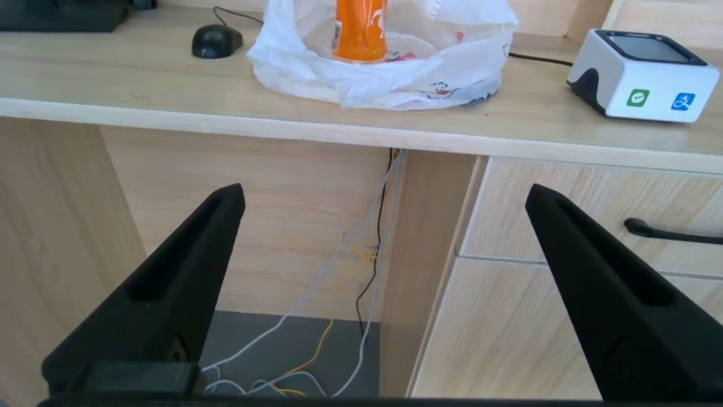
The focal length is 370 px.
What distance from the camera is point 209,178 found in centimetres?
92.0

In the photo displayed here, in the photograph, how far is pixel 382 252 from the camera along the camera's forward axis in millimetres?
1017

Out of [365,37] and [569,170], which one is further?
[365,37]

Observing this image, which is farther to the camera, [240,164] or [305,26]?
[240,164]

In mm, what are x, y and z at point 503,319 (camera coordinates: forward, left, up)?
(495, -197, -147)

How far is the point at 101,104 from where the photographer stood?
35.2 cm

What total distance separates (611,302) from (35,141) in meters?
0.93

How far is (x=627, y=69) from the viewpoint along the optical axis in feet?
1.17

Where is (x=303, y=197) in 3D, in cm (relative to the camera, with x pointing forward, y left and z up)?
(93.2, 13.7, 3.3)

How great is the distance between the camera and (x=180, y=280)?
8.4 centimetres

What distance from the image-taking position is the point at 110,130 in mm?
855

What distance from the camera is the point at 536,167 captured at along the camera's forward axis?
351 millimetres

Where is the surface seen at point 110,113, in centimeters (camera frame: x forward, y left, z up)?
(35.2, 23.7, 9.3)

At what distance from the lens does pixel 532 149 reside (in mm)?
339

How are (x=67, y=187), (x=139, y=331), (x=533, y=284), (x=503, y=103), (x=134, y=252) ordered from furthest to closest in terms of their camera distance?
(x=134, y=252) > (x=67, y=187) > (x=533, y=284) > (x=503, y=103) > (x=139, y=331)

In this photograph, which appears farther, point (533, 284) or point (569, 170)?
point (533, 284)

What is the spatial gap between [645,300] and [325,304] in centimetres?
114.8

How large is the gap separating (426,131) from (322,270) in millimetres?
805

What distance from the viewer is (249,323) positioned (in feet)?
3.87

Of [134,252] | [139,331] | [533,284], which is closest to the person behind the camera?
[139,331]

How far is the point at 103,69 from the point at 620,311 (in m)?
0.52

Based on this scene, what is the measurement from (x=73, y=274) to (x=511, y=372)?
2.973 ft

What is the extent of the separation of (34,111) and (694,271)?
2.415 feet
